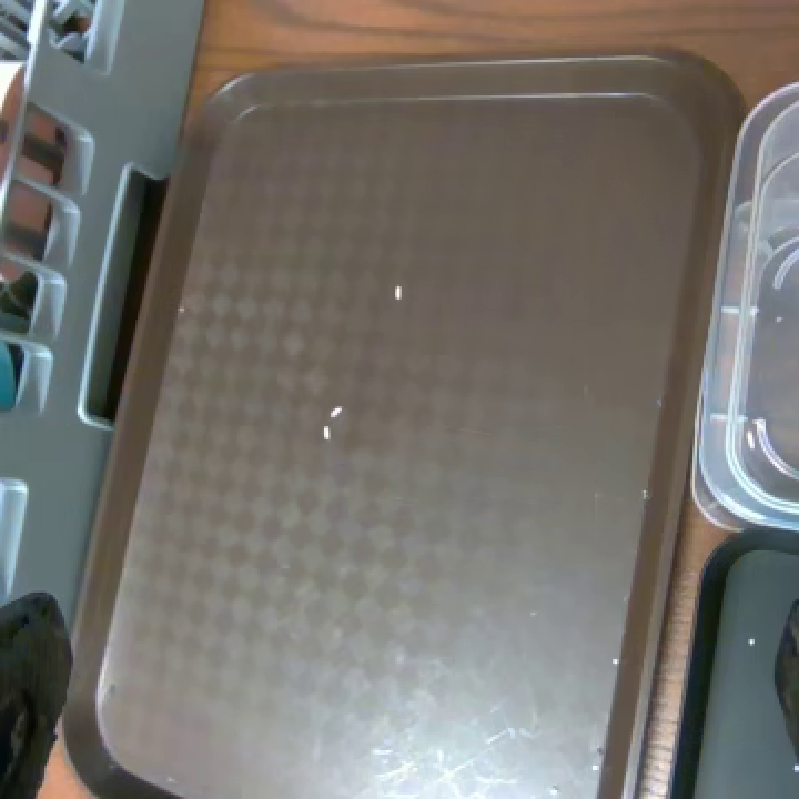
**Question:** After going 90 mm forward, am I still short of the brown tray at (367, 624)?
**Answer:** Yes

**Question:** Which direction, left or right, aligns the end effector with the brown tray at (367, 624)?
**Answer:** Left

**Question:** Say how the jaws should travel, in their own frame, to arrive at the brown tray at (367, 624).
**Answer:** 23 mm left, then 169 mm down, then 194 mm forward

